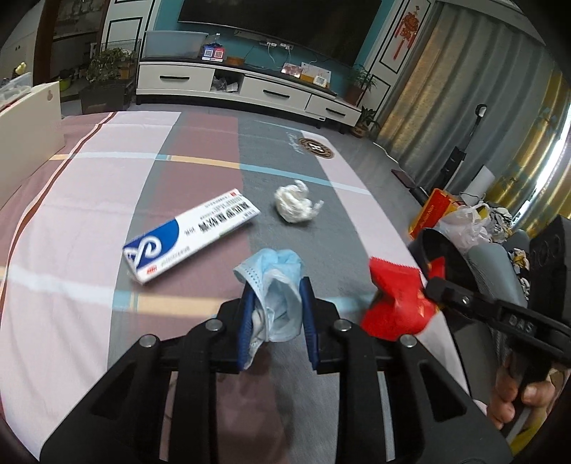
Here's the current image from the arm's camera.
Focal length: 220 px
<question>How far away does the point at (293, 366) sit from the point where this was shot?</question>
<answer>It's roughly 0.149 meters from the lens.</answer>
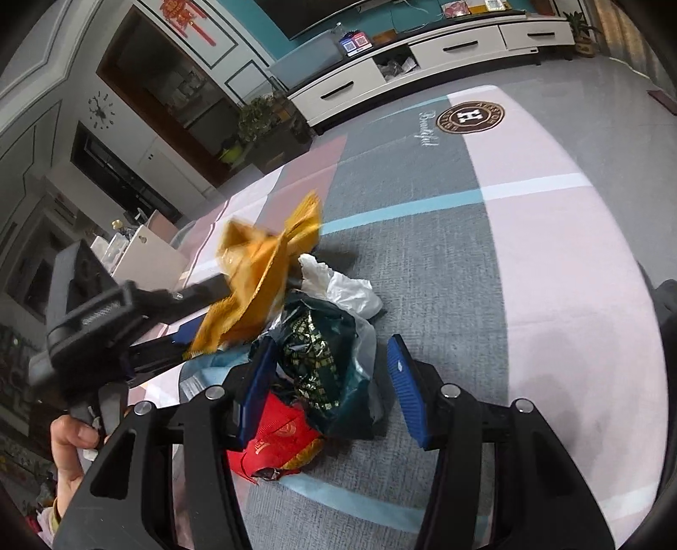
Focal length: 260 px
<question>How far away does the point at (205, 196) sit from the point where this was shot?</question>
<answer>It's roughly 2.661 meters from the lens.</answer>
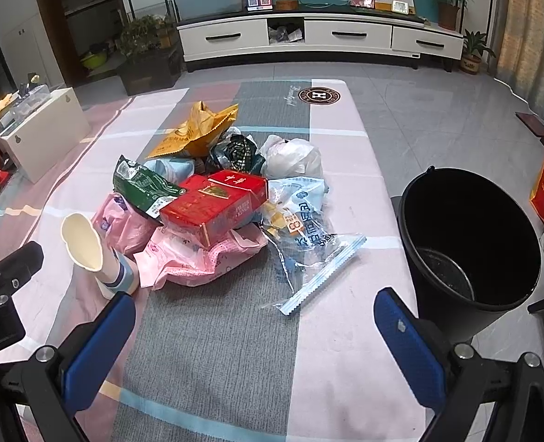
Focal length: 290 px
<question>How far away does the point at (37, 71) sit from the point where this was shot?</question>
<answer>It's roughly 1.846 meters from the lens.</answer>
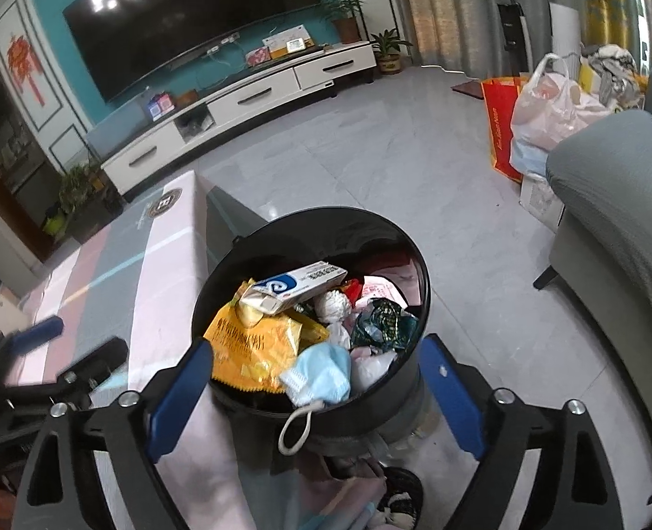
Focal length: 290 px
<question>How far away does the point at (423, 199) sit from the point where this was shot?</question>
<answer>It's roughly 0.896 meters from the lens.</answer>
